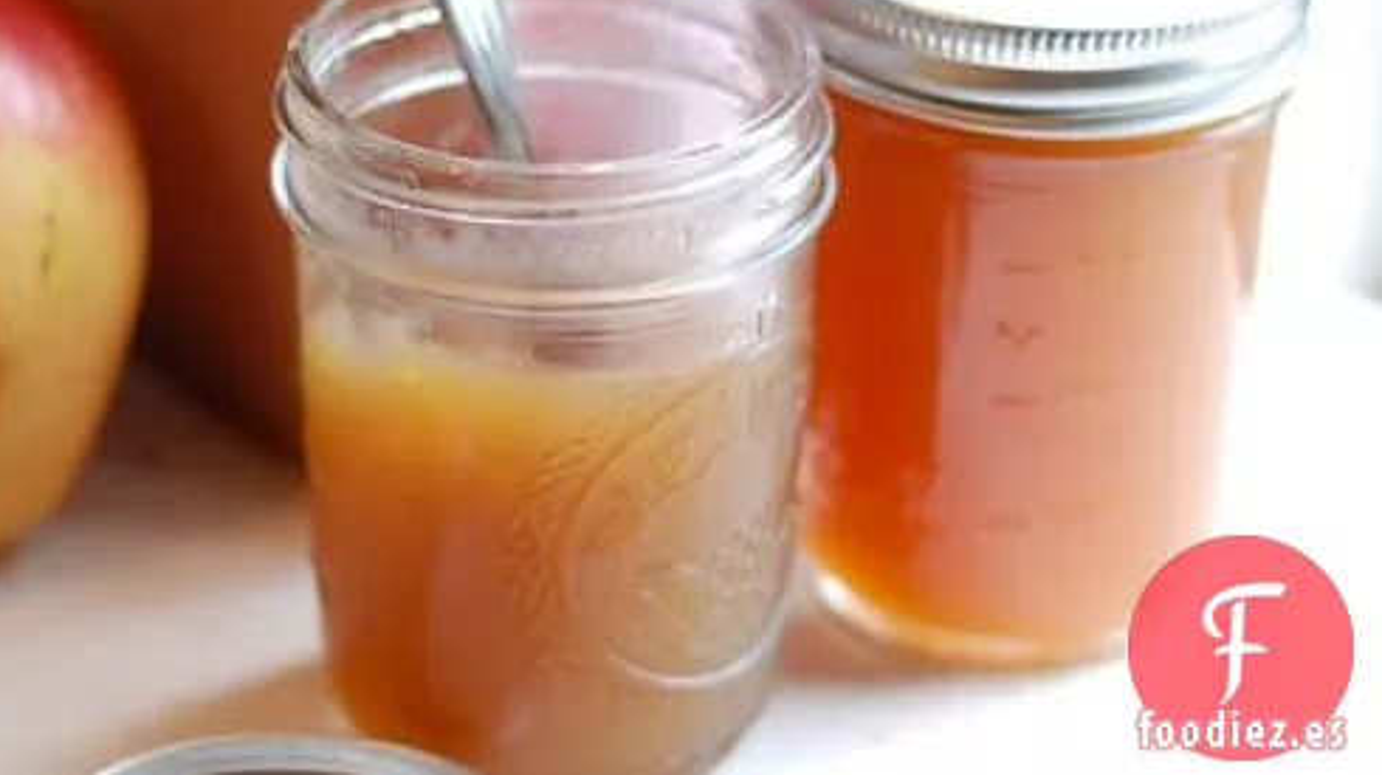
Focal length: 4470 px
Measure the straight-line distance from the jar rim @ (523, 176) to the glass mason jar @ (1030, 229). Answer: About 7.4 centimeters
For this image, determine the depth of the glass mason jar @ (1030, 229). Answer: About 59.0 centimeters
Please report the distance between the lens and the jar rim @ (523, 176). Answer: About 56.0 centimeters
